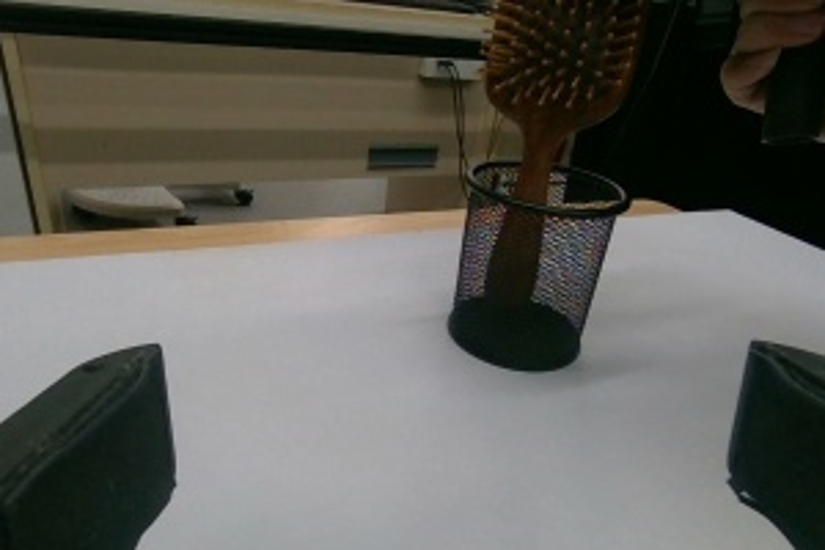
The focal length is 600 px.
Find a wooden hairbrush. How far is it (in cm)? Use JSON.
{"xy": [562, 48], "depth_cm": 31.0}
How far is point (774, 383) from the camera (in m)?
0.084
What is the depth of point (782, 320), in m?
0.435
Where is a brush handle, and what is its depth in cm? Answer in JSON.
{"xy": [796, 97], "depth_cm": 28.1}
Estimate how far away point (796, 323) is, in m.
0.435
